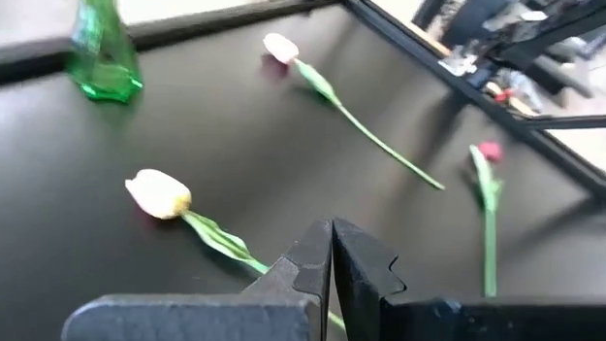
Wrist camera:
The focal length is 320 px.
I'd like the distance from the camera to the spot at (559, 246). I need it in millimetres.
475
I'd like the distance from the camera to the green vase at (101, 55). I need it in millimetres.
311
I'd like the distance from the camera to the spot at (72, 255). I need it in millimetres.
239
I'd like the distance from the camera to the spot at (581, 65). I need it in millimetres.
1002
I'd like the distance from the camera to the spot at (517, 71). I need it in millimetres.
657
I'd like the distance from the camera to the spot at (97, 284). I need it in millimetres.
234
